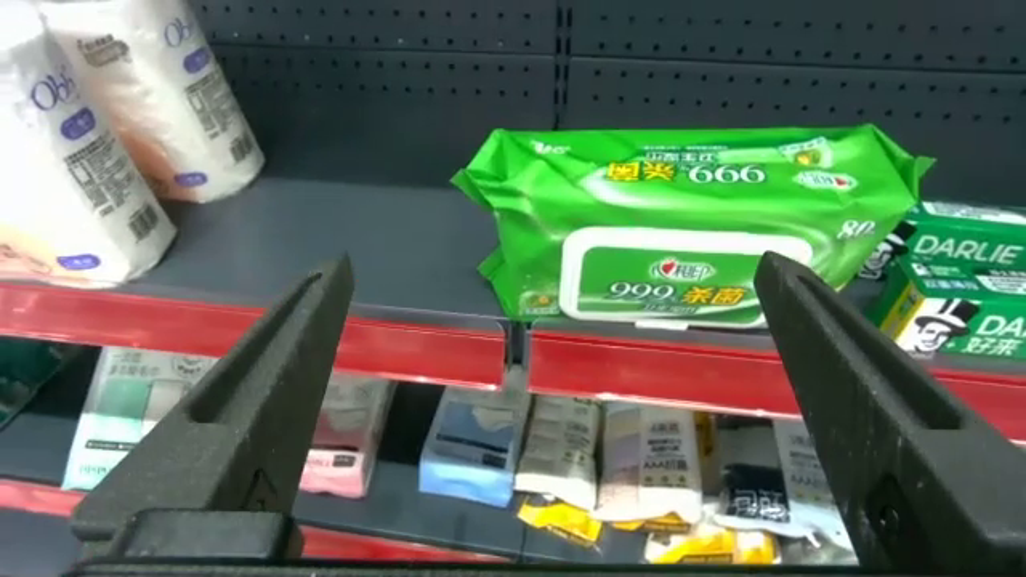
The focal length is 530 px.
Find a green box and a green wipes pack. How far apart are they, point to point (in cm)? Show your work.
Green box: at (962, 289), depth ≈ 27.2 cm
Green wipes pack: at (696, 225), depth ≈ 25.2 cm
Offset across the image ≈ 15.0 cm
Depth offset = 27.2 - 25.2 = 2.0 cm
Straight-line distance = sqrt(offset across the image^2 + depth offset^2) = sqrt(15.0^2 + 2.0^2) = 15.1 cm
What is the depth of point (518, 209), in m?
0.256
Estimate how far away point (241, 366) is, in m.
0.092
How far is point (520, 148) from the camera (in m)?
0.269
